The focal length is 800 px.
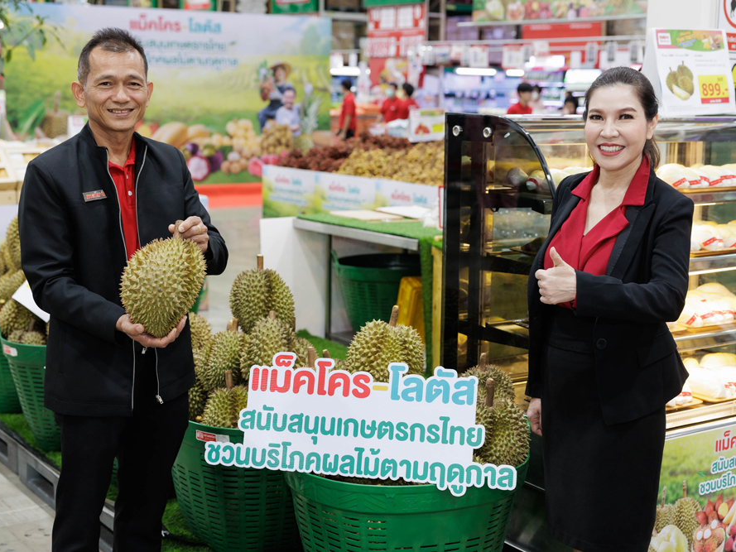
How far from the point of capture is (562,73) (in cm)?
1372

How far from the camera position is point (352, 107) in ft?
43.7

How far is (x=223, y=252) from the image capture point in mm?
2244

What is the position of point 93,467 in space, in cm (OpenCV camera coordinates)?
(-70, 49, 207)

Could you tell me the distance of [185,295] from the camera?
203 cm

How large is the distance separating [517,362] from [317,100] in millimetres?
12704

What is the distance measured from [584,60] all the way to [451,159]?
10.6 metres

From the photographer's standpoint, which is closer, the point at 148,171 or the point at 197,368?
the point at 148,171

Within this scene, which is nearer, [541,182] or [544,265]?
[544,265]

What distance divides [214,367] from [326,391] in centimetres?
69

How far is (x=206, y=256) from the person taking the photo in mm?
2176

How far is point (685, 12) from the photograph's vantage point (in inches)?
135

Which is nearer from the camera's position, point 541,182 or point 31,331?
point 541,182

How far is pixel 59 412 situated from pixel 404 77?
14.9m

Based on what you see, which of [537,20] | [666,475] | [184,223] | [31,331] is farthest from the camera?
[537,20]

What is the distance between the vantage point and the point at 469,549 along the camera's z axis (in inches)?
84.0

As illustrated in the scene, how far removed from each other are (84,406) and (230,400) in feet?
2.00

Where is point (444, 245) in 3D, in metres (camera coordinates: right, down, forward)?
(0.29, -0.12, 3.04)

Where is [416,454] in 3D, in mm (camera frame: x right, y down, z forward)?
(123, 459, 2057)

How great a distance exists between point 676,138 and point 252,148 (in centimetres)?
1204

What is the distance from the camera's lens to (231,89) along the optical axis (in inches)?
554

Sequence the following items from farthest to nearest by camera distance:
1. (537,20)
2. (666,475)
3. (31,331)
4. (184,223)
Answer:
1. (537,20)
2. (31,331)
3. (666,475)
4. (184,223)

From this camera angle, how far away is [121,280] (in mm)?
2085
